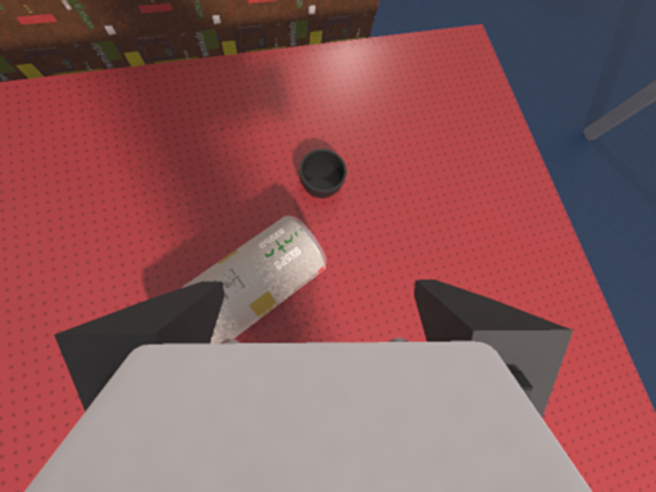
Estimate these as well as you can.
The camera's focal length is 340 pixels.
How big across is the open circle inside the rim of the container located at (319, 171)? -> around 3.8 cm
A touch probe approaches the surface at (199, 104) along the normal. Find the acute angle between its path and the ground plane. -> around 90 deg
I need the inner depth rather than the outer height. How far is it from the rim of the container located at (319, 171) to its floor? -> around 1.7 cm
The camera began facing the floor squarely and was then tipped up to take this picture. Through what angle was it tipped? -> around 16 deg
